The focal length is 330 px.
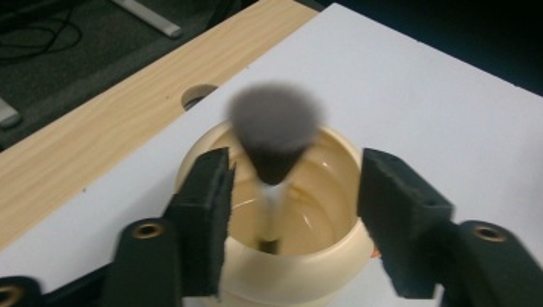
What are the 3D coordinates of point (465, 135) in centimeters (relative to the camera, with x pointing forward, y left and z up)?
(33.4, -19.5, 1.8)

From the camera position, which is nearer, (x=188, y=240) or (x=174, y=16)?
(x=188, y=240)

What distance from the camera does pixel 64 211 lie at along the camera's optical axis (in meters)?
0.236

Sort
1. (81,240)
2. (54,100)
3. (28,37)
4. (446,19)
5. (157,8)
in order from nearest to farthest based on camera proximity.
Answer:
(81,240)
(446,19)
(54,100)
(28,37)
(157,8)

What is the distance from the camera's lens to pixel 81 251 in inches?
8.68

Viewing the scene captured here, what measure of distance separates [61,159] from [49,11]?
5.418 feet

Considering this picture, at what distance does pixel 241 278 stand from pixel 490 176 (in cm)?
27.4

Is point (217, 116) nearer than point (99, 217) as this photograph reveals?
No

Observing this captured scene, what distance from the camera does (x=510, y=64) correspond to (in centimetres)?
43.5

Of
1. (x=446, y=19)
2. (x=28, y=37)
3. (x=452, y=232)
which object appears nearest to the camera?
(x=452, y=232)

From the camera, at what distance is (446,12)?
1.493 feet

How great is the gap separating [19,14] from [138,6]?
526mm

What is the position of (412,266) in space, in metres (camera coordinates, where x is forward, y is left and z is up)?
(0.074, -0.032, -0.025)

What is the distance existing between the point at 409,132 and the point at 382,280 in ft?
0.511

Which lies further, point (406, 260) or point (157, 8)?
point (157, 8)

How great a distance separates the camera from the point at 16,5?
152.4 centimetres

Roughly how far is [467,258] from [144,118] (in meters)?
0.316

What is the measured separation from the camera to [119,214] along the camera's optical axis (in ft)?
0.786

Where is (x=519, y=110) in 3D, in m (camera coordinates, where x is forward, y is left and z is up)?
(0.368, -0.275, 0.047)

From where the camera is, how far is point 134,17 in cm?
157.4

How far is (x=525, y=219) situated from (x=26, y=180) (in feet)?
1.381

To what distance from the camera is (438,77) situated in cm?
38.8

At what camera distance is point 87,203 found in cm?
24.2
